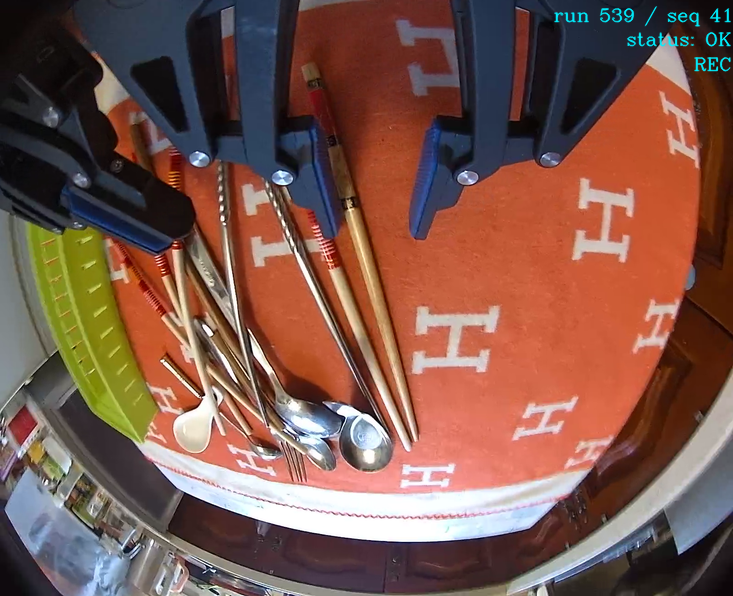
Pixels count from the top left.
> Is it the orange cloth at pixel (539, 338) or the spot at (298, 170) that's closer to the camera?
the spot at (298, 170)
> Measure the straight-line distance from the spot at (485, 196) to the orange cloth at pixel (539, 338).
about 9.1 cm
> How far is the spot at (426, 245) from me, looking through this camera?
about 13.4 cm
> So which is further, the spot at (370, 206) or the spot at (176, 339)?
the spot at (176, 339)
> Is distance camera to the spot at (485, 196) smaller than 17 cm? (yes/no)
yes
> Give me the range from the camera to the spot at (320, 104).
about 10.3 cm
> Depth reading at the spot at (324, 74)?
about 9.9 cm
